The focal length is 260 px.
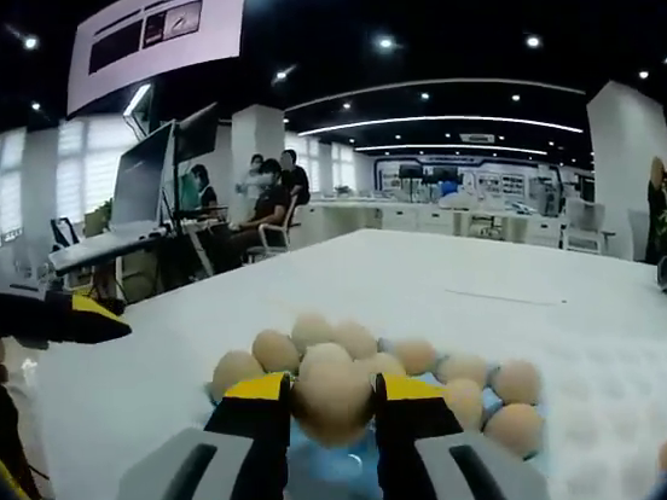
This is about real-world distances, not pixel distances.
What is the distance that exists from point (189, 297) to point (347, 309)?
11.39 inches

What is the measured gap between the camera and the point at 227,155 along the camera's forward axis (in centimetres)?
468.6

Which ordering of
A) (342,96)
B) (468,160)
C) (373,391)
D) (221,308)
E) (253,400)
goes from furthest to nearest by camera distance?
(468,160) → (342,96) → (221,308) → (373,391) → (253,400)

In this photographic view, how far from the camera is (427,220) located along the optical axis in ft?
8.272

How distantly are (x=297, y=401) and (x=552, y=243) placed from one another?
281.9cm

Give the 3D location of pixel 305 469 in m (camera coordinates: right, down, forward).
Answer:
(-0.019, 0.144, 0.121)

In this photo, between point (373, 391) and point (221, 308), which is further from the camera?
point (221, 308)

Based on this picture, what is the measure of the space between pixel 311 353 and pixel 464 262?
53.5cm

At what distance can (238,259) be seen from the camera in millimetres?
1884

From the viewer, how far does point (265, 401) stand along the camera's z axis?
0.241 ft

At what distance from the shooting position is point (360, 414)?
91 millimetres

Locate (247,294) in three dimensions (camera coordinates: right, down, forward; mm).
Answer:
(-155, 79, 434)

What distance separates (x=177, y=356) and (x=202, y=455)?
25.1cm

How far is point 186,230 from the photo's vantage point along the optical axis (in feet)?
5.803

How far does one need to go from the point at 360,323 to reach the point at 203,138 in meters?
1.588

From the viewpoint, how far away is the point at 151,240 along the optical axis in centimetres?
41.4

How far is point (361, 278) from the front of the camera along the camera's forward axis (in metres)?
0.506

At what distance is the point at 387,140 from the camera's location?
5.487 meters

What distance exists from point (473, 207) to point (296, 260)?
2.657 metres

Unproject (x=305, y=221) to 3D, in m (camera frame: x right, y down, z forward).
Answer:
(-0.375, -0.377, 3.356)

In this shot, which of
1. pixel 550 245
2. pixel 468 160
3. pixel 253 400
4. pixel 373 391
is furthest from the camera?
pixel 468 160

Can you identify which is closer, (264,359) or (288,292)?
(264,359)

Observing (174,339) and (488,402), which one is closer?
(488,402)
